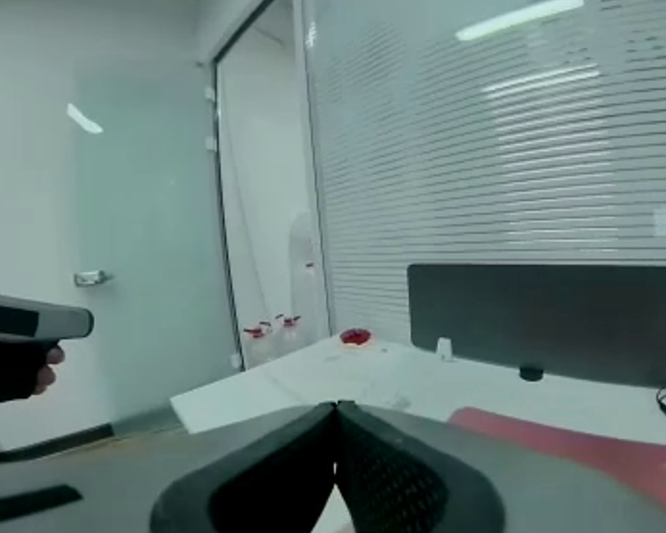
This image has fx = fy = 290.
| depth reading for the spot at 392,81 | 747 mm |
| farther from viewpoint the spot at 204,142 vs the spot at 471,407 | the spot at 204,142 |
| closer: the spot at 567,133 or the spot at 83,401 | the spot at 567,133 |
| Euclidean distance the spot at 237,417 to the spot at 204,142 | 1589 mm |
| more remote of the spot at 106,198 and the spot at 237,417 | the spot at 106,198 |
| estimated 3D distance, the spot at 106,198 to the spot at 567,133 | 1925 mm |
